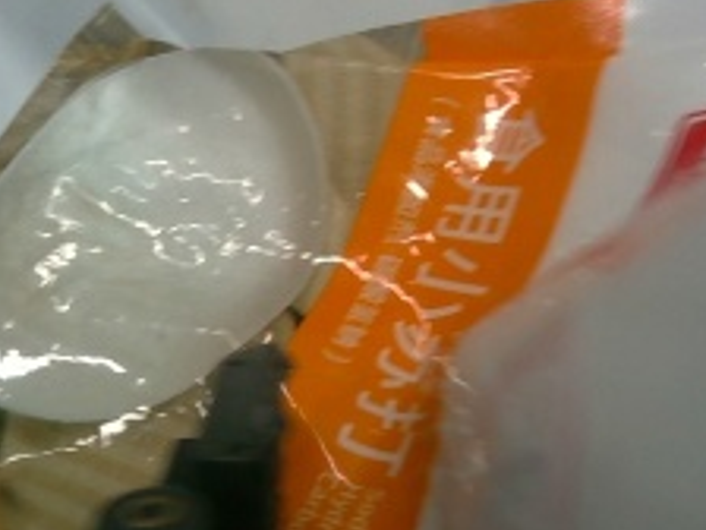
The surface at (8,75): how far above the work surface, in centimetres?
About 0.0 cm.
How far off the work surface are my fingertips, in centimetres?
About 2.8 cm.
